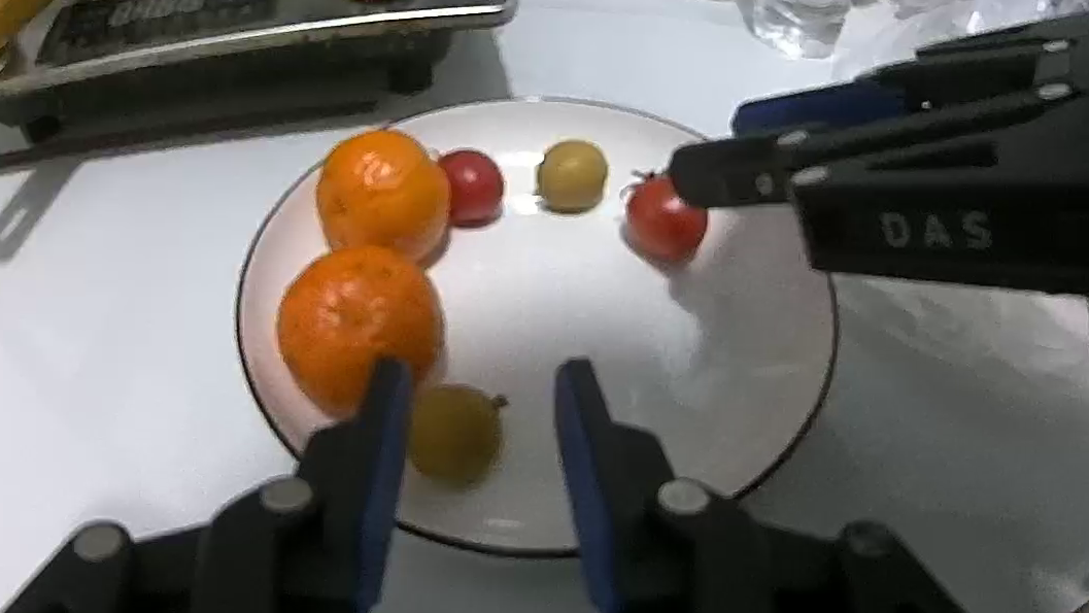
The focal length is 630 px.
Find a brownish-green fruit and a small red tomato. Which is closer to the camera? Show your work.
Brownish-green fruit: at (455, 436), depth ≈ 14.3 cm
Small red tomato: at (472, 175), depth ≈ 21.6 cm
Compare the depths: 14.3 < 21.6
Closer to the camera: brownish-green fruit
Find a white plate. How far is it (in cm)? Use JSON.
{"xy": [718, 352], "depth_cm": 17.9}
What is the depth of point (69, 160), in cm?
29.2
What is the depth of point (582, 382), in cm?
10.7
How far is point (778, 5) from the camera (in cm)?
33.8
